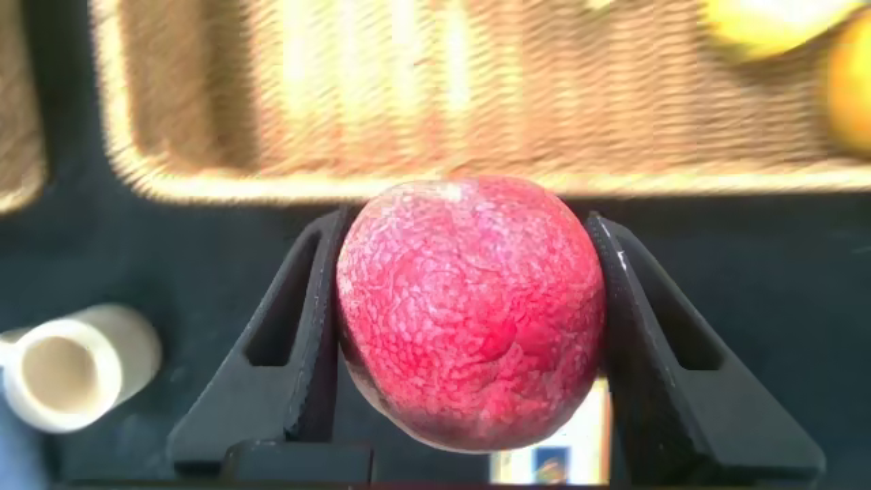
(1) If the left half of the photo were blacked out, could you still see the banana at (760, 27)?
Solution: yes
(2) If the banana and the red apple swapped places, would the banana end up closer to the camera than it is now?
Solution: yes
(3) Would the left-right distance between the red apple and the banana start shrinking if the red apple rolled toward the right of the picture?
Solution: yes
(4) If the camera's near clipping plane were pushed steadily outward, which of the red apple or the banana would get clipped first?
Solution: the red apple
